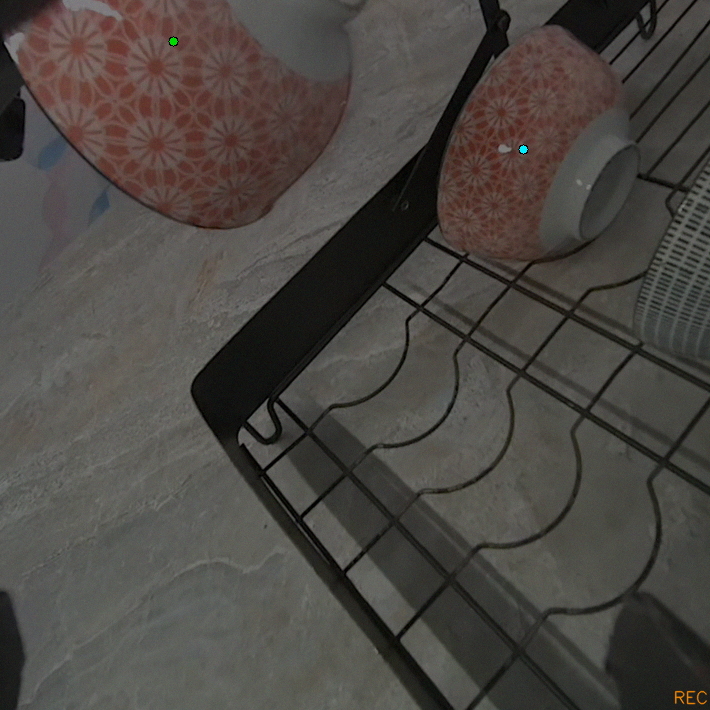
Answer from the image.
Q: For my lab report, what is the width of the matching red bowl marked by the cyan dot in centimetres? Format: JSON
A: {"estimate_cm": 9.1}
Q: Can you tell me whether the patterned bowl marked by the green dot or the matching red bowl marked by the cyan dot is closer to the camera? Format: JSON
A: {"estimate": "patterned bowl"}
